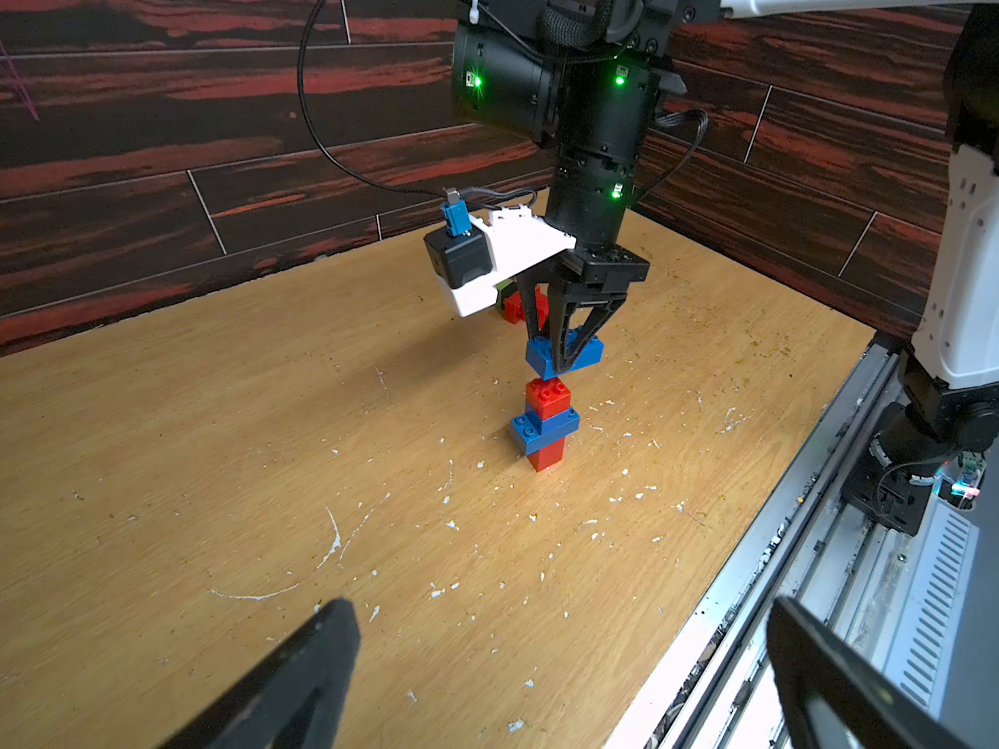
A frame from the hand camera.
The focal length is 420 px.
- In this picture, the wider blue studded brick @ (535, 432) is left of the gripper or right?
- Left, as far as I can tell.
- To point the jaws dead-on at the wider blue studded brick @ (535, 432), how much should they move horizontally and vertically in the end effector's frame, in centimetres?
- Go 1.6 centimetres to the left and 13.6 centimetres down.
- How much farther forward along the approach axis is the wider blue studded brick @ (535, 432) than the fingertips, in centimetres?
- Roughly 27.1 centimetres ahead of the tips.
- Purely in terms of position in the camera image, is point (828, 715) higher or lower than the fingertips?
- In the camera image, point (828, 715) appears lower than the fingertips.
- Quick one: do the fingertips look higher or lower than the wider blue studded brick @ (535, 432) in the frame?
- In the frame, the fingertips appear lower than the wider blue studded brick @ (535, 432).
